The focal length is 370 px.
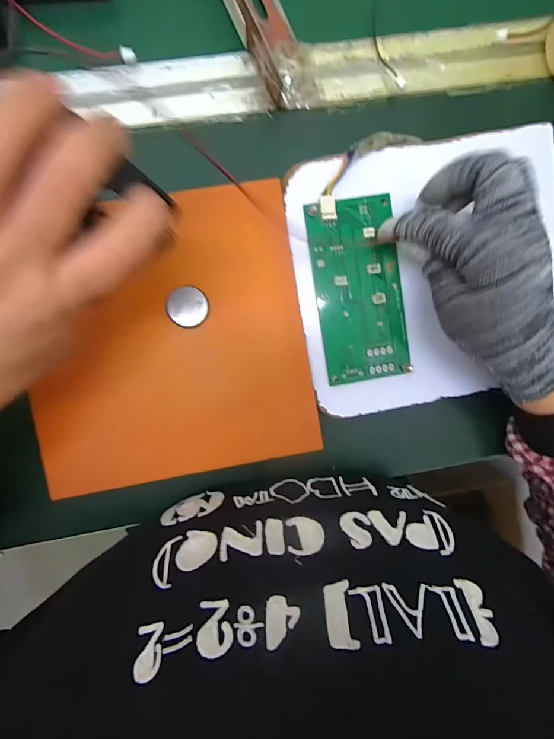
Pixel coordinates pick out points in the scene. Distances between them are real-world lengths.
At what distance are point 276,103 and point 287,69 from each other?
0.075 ft

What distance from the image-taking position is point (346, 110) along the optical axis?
0.949 ft

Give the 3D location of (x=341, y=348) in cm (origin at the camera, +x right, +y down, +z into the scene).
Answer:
(4.9, -1.6, 28.4)

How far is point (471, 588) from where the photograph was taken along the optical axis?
0.686 ft

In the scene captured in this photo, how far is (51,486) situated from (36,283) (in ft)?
0.573

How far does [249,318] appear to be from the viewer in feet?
0.903

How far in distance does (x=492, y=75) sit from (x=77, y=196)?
12.94 inches

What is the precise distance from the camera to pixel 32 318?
0.158 m

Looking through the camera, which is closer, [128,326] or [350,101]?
[128,326]

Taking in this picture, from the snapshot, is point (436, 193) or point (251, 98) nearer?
point (436, 193)

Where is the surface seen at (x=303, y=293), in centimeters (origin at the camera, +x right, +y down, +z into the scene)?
(2.0, -5.7, 28.0)

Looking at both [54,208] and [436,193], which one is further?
[436,193]

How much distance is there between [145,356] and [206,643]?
0.173 meters

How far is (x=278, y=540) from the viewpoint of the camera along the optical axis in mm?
226

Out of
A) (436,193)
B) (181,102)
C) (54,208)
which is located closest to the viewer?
(54,208)

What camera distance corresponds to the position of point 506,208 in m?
0.208

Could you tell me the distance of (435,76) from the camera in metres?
0.292

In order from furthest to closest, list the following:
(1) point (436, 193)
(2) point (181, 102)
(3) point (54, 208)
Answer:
1. (2) point (181, 102)
2. (1) point (436, 193)
3. (3) point (54, 208)

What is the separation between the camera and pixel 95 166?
0.499 feet

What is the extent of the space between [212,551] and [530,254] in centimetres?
24.4

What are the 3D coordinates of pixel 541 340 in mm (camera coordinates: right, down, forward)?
(156, -17, 220)

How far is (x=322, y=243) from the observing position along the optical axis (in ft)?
0.907

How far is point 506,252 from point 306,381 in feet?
0.486
